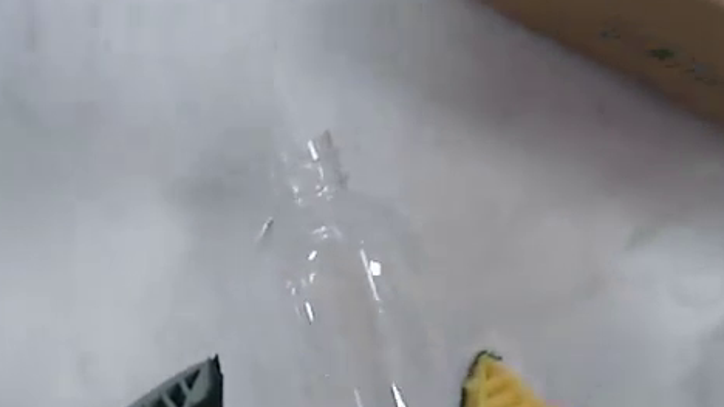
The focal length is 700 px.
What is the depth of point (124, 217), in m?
0.180
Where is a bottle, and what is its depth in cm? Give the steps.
Position in the image: (333, 246)
Endpoints: (292, 404), (430, 364)
Apparent size = √((430 − 292)² + (404 − 364)²) = 144 px
Real size ≈ 4.0 cm
Depth = focal length × real size / apparent size = 700 × 4.0 / 144 = 19.4 cm
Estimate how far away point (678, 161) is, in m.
0.192
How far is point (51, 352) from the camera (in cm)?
18.2
